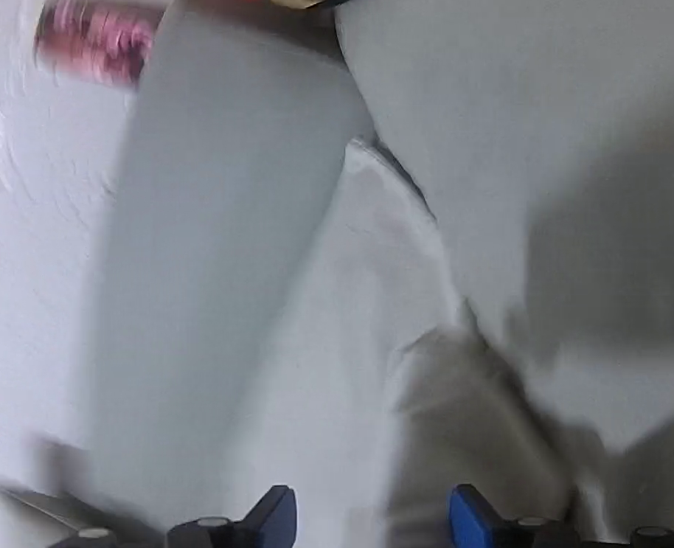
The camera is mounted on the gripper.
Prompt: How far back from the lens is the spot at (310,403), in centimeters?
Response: 37.4 cm.

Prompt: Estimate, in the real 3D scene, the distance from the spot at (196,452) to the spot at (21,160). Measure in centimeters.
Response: 48.1 cm.

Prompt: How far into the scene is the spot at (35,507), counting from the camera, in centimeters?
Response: 84.3 cm.

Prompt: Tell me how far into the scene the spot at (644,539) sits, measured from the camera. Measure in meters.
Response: 0.076 m.

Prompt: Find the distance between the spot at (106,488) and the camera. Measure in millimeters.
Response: 874 mm.

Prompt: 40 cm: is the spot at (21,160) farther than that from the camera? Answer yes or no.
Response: Yes.

